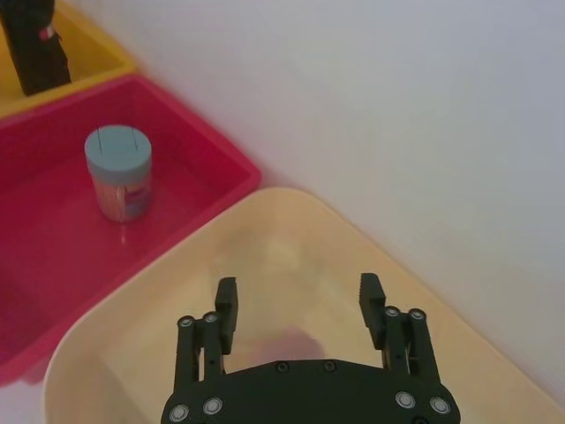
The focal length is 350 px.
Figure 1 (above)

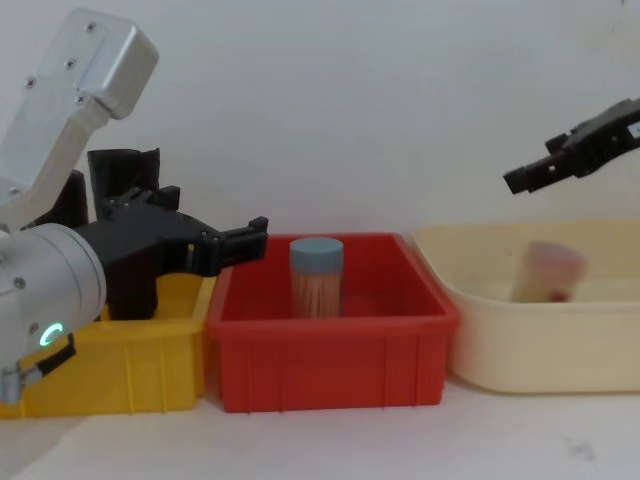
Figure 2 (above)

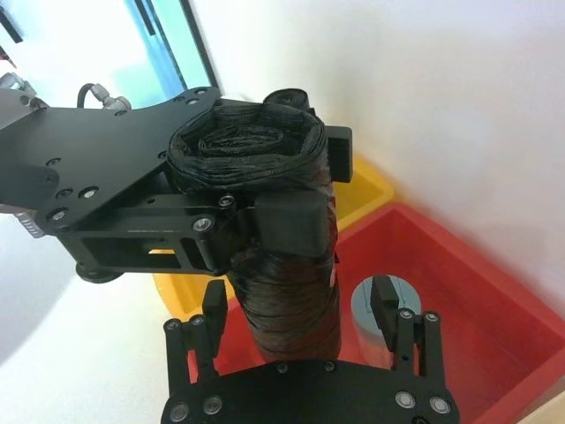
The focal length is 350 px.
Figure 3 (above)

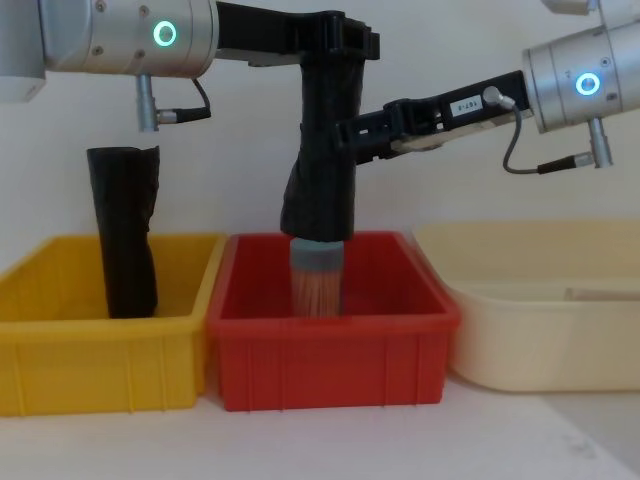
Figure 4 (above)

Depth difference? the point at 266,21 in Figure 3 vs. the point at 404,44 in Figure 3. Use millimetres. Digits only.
196
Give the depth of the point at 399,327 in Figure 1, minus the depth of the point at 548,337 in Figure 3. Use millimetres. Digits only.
-95
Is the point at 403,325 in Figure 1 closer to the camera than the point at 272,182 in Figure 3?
No.
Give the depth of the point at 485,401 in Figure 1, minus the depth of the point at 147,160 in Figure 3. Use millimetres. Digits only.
188
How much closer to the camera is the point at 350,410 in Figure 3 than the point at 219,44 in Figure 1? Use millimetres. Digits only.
224
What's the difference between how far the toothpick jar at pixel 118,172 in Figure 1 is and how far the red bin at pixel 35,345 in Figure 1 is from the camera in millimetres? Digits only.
72
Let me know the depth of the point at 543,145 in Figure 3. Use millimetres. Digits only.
213
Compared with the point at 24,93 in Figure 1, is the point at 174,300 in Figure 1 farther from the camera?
No.
